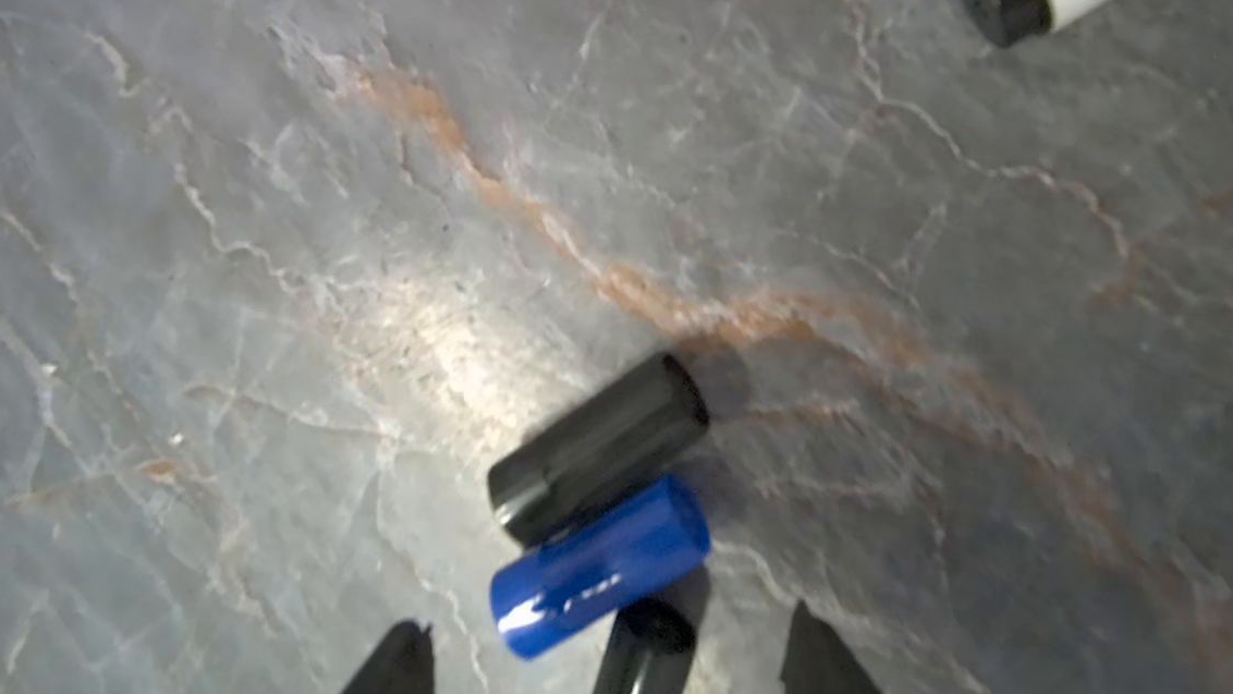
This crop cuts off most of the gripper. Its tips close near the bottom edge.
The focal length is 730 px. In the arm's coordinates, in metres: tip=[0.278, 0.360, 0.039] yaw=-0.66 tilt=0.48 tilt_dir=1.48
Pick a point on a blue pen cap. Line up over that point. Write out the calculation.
Blue pen cap: at (612, 561)
Going straight down, the gripper lands at: (628, 596)
Gap right in the picture ≈ -0.002 m
Gap up in the picture ≈ 0.005 m
Picture right, in the arm's axes = (cos(yaw), sin(yaw)) = (cos(-0.66), sin(-0.66)) = (0.790, -0.613)
Picture up, in the arm's axes = (-sin(yaw), cos(yaw)) = (0.613, 0.790)
Move = gap right × picture right + gap up × picture up = -0.002 × (0.790, -0.613) + 0.005 × (0.613, 0.790) = (0.001, 0.005) m
Goal = tip + move = (0.278, 0.360) + (0.001, 0.005) = (0.279, 0.365) m
Distance to move = √(0.001² + 0.005²) = 0.005 m
Lined up to begin with (within 0.02 m)? 0.005 < 0.02, so yes
